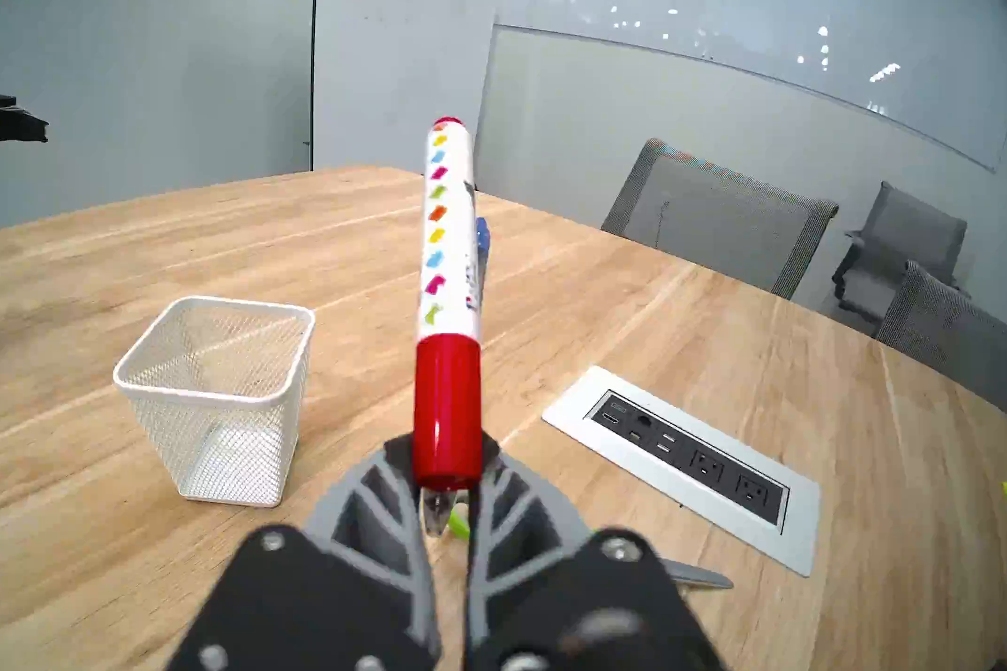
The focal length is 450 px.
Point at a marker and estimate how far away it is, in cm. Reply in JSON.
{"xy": [448, 438], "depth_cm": 10.0}
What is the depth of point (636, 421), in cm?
41.9
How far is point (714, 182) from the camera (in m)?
0.93
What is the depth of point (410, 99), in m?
2.38
